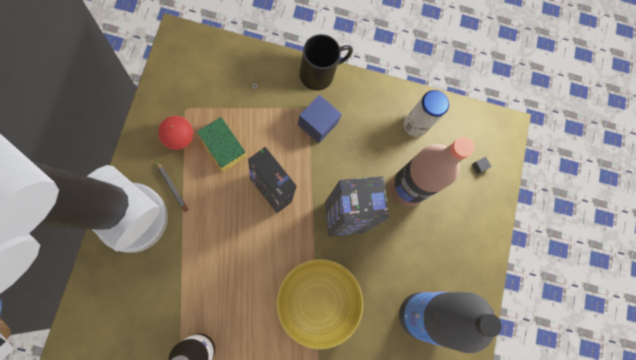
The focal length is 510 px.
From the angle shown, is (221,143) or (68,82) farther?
(68,82)

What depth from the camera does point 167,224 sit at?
3.183 ft

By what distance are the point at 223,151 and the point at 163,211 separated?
158 millimetres

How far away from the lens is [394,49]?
2026mm

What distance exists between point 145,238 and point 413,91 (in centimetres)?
61.5

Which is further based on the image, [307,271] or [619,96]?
[619,96]

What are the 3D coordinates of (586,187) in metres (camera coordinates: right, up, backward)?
(1.048, -0.031, -1.982)

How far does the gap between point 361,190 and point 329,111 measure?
0.782ft

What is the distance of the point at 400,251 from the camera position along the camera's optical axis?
1.006m

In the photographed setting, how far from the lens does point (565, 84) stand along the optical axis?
2072 mm

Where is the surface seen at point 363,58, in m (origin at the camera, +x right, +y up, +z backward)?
(0.179, 0.480, -2.004)

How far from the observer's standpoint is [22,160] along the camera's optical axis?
488 mm

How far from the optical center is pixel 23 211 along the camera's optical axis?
1.611ft

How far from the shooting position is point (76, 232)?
1428 millimetres

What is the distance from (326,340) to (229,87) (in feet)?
1.752

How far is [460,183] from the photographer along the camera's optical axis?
1050 millimetres
